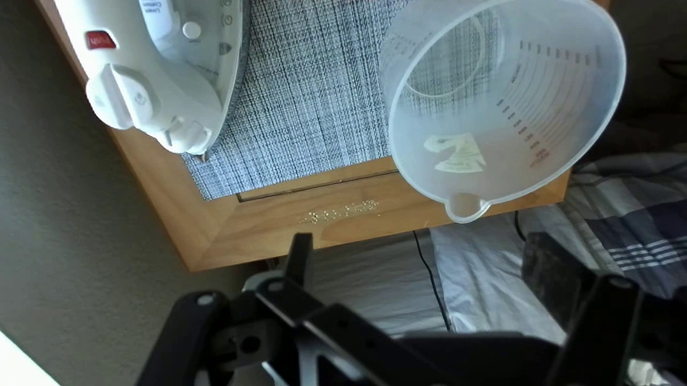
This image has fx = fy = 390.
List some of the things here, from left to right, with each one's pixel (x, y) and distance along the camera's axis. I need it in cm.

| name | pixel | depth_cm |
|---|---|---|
| white clothes iron | [172, 71] | 21.3 |
| gray woven placemat | [311, 101] | 33.3 |
| clear plastic measuring cup | [488, 103] | 34.5 |
| plaid blanket | [630, 210] | 66.0 |

